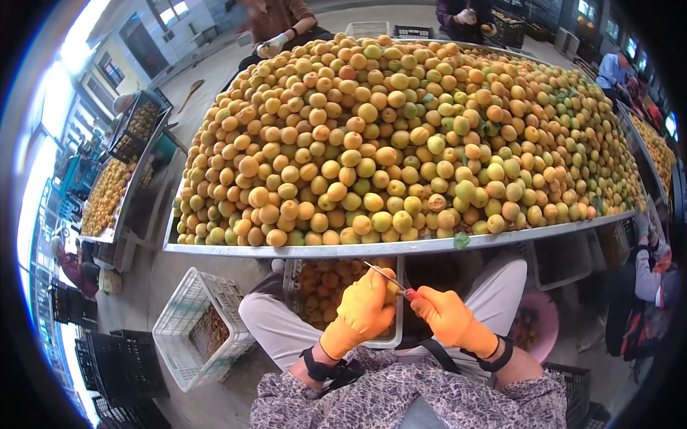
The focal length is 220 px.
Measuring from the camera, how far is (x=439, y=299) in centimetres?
27.2

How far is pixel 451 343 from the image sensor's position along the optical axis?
0.24 m

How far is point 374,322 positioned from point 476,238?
28.4 centimetres

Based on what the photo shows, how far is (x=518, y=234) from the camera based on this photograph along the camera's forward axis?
0.39 m

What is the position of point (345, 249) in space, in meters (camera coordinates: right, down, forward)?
(0.005, 0.073, 0.454)

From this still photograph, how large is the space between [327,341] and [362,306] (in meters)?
0.08

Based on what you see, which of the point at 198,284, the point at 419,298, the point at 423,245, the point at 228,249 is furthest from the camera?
the point at 198,284

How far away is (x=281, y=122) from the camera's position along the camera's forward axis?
54.7 centimetres

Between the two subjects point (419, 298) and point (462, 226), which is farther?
point (462, 226)

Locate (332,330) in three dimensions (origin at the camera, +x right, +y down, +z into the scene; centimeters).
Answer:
(-1.8, 17.8, 30.4)

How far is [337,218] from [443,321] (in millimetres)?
328

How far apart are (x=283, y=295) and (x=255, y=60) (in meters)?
1.21

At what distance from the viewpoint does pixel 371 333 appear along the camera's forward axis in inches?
11.24

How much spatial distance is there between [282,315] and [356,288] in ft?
0.85

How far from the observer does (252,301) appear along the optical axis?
18.53 inches

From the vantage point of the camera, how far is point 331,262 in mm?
719

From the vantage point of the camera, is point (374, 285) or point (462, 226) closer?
point (374, 285)

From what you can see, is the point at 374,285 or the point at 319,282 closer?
the point at 374,285

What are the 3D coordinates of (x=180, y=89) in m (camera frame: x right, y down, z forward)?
(-2.245, -1.690, 2.005)

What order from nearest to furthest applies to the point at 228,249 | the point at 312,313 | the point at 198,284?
the point at 228,249 → the point at 312,313 → the point at 198,284

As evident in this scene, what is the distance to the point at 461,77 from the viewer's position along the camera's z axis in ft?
1.48

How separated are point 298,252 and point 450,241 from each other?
328 mm

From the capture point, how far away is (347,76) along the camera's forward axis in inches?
19.25
